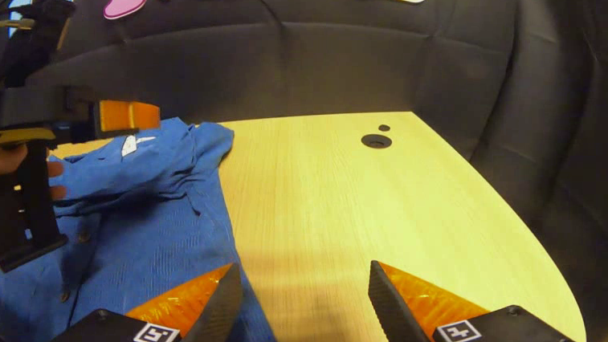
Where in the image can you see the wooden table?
(348, 210)

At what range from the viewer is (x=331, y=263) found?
0.760ft

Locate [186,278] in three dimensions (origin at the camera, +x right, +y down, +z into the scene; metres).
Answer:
(-0.114, 0.118, 0.209)

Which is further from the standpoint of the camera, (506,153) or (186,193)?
(506,153)

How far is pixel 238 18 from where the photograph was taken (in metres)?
0.378

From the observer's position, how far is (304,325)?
0.176 meters

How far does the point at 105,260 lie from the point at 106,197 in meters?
0.121

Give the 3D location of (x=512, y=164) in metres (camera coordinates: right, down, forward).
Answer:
(0.579, -0.018, 0.537)

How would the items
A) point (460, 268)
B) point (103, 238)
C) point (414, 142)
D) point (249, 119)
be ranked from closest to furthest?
point (460, 268), point (103, 238), point (414, 142), point (249, 119)

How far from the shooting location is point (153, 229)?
0.263 metres

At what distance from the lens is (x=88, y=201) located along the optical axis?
0.281 m

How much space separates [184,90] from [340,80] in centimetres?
32.8

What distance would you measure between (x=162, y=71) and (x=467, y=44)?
672 mm

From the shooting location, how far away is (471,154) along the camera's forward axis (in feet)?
2.195

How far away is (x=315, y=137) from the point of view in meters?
0.455

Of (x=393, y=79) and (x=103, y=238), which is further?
(x=393, y=79)

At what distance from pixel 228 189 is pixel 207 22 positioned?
0.351m

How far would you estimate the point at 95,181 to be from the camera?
336 millimetres
